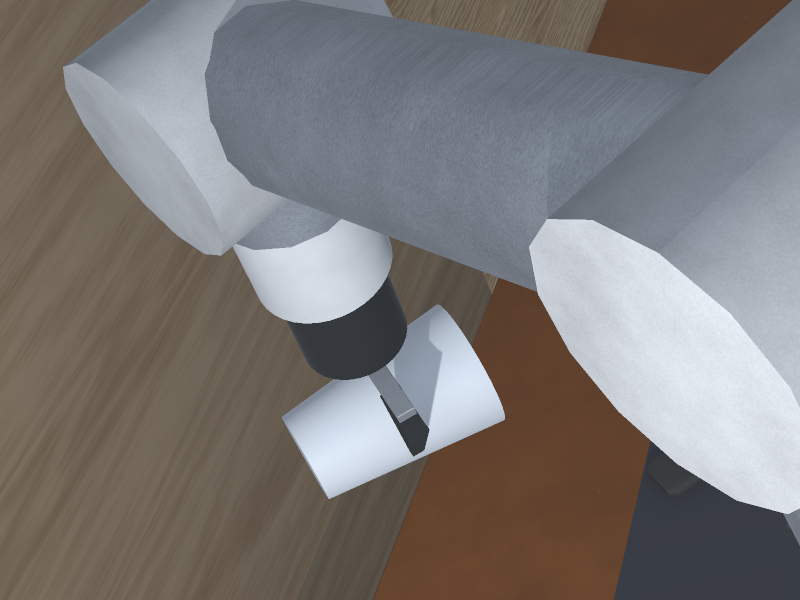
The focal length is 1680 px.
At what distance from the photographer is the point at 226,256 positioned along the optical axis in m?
1.39

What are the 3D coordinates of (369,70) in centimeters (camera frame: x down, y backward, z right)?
(-8.5, -62.4, -1.1)

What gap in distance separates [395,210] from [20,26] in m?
0.62

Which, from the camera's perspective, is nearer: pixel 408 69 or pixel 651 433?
pixel 651 433

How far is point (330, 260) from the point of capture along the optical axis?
32.42 inches

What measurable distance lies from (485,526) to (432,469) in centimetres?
6.9

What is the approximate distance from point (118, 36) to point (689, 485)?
514mm

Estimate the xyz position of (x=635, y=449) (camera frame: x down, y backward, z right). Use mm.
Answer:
(99, -1118, 156)

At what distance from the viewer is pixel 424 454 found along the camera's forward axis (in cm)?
97.0

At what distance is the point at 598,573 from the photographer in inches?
41.67

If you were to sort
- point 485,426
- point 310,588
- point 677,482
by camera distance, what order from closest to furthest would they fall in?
point 485,426 → point 677,482 → point 310,588

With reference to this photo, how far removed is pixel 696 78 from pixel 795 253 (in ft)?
0.34

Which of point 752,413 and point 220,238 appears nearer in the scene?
point 752,413

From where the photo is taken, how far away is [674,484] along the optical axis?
3.529ft

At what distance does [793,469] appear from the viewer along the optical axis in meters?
0.46

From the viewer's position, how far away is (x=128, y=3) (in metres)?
1.27

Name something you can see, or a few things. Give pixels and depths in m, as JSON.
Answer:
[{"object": "cup", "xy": [363, 425], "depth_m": 0.946}]

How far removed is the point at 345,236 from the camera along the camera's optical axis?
0.82 m
